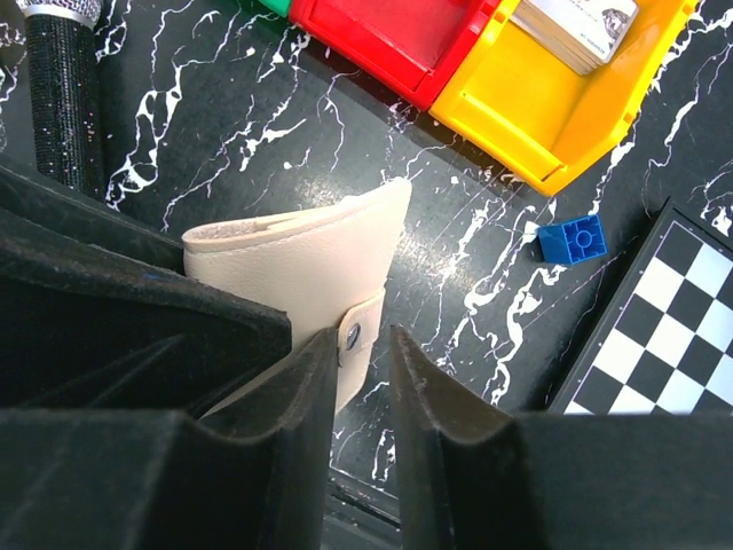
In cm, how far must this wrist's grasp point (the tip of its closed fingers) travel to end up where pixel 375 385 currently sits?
23.3

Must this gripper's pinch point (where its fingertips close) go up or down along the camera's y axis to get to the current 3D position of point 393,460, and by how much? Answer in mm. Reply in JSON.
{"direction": "down", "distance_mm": 132}

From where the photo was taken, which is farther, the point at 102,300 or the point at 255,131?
the point at 255,131

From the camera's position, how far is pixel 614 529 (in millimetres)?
29

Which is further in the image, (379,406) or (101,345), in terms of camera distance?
(379,406)

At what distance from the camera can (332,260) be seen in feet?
0.409

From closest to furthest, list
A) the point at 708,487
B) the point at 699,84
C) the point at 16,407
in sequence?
the point at 708,487, the point at 16,407, the point at 699,84

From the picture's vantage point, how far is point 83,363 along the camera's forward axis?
0.080 m

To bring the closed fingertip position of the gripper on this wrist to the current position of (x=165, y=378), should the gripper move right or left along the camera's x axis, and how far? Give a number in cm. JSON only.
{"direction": "left", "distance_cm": 4.2}

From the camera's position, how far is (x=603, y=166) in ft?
1.286

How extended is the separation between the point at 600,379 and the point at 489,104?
24.9 centimetres

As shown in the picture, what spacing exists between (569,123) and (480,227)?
11.5cm

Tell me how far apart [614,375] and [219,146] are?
0.375 metres

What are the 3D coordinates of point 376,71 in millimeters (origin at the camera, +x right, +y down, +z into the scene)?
(7, -153, 329)

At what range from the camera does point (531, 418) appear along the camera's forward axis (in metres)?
0.034

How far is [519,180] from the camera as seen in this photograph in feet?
1.250

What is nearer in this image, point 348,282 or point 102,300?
point 102,300

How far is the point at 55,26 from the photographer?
286mm

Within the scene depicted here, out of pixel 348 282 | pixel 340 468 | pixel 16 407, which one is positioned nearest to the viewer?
pixel 16 407

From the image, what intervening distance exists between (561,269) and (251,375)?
342mm

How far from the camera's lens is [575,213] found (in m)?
0.390

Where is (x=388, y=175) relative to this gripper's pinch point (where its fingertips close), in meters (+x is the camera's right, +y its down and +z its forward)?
(0.019, -0.104, 0.215)

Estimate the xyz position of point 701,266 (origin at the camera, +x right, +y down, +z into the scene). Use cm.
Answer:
(29.2, -1.2, 38.8)

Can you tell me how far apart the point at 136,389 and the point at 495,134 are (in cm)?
31.0

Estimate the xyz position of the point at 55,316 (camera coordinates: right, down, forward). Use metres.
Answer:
(-0.051, 0.006, 0.072)

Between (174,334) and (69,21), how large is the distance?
1.007 ft

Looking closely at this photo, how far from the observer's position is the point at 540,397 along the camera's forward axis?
0.394 m
